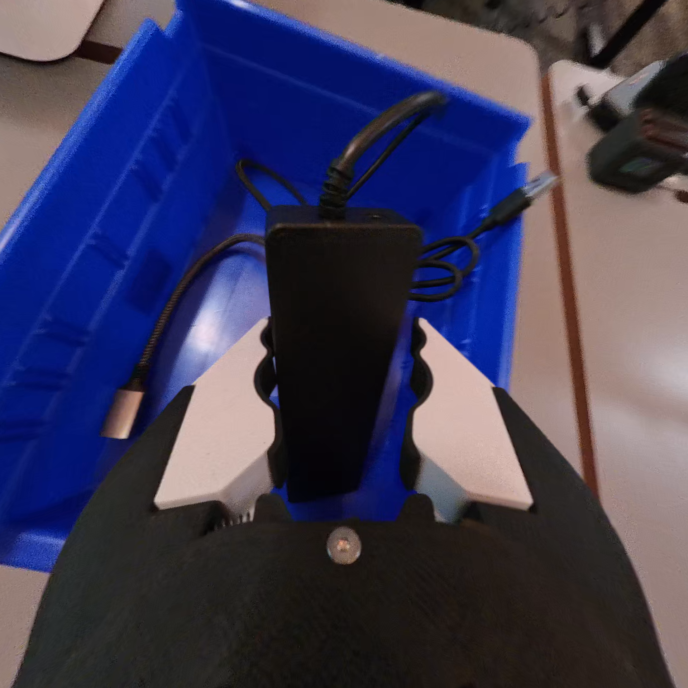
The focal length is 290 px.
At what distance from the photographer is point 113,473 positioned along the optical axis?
0.065 m

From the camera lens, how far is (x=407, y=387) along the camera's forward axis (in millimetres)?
213

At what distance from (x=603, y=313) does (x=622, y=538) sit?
0.653 ft

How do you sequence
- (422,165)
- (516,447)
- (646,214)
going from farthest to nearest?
(646,214)
(422,165)
(516,447)

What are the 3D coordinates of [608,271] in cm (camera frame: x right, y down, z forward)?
(27.5, -7.5, 30.0)

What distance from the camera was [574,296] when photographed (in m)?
0.284

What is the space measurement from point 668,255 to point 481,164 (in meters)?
0.293

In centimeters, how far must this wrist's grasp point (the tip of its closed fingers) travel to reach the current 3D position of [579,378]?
24.6

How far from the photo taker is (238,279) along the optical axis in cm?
22.7

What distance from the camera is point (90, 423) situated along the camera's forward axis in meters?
0.168

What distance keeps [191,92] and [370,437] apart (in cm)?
23.3

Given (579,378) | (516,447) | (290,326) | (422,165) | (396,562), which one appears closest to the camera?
(396,562)

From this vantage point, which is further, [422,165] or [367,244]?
[422,165]

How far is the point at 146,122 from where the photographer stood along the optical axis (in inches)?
6.03

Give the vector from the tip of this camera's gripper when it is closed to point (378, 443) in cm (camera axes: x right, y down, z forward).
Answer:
(2.6, 8.9, 6.4)

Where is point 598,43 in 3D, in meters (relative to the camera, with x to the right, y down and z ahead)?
(1.365, -1.615, 1.549)

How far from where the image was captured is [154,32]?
143 mm

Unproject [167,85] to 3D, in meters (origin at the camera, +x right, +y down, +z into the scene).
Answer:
(-0.097, -0.143, 0.160)

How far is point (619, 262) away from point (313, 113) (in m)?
0.338

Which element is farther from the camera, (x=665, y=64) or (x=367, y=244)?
(x=665, y=64)

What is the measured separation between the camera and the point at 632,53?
164.9cm

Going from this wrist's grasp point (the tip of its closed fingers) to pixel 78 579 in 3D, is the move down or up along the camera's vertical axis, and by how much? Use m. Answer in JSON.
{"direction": "down", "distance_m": 0.054}

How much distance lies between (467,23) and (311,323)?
7.232 feet

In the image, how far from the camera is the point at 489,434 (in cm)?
7.4

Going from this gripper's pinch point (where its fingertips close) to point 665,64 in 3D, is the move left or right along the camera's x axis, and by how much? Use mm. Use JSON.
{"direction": "right", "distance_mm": 297}

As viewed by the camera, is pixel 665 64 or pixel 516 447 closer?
pixel 516 447

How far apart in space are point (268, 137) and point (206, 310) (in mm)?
140
